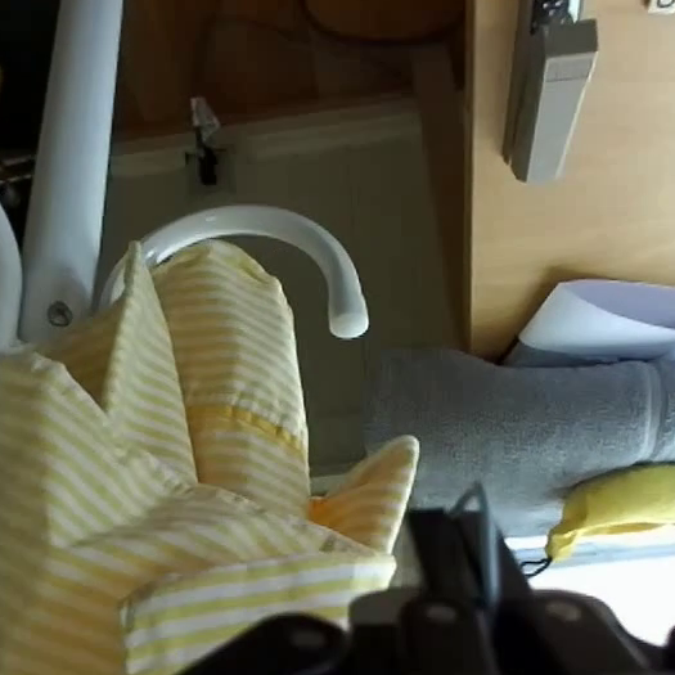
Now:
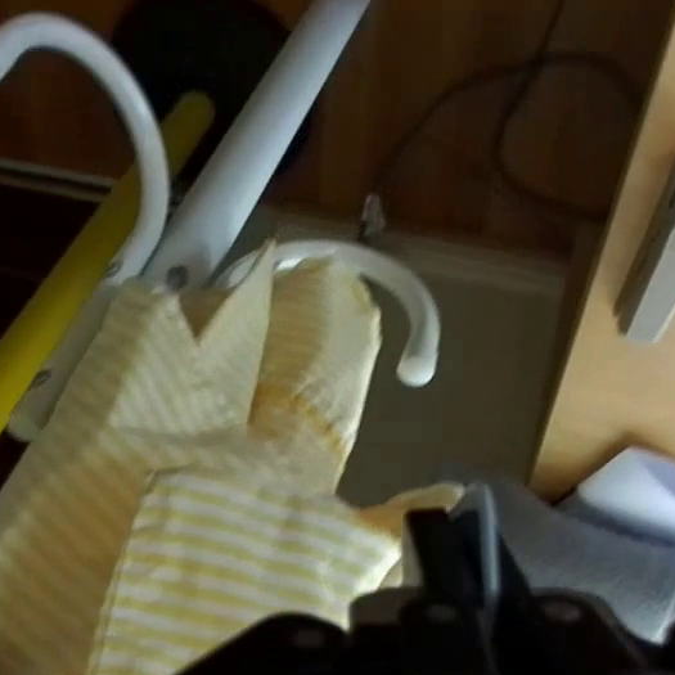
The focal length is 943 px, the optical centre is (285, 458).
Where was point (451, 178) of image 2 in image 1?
[268, 48]
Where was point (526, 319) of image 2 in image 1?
[393, 167]
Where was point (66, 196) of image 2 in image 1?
out of view
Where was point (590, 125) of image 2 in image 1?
out of view
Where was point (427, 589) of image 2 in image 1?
on the gripper
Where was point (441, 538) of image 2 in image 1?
on the gripper
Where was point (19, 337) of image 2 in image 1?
out of view
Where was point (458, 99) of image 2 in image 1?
out of view
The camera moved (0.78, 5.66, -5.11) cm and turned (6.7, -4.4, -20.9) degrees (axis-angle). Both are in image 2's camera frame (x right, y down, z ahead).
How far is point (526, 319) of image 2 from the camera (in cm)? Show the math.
In image 1: (393, 167)
Lens distortion: small
Without the rotation = (393, 167) rotated by (-6.7, 4.4, 20.9) degrees = (538, 348)
Disparity in y = 348 - 319 = 29 px
Pixels from centre = 348 - 458 = -110 px
Depth = (focal length * move down - pixels from centre * move ahead) / disparity = (943 * 5.66 - (-110) * (-5.11)) / 29 = (5337.38 - 562.1) / 29 = 4775.28 / 29 = 164.7 cm
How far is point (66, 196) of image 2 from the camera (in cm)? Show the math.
In image 1: out of view, so can't triangulate
Depth by eye ~ 183.9 cm
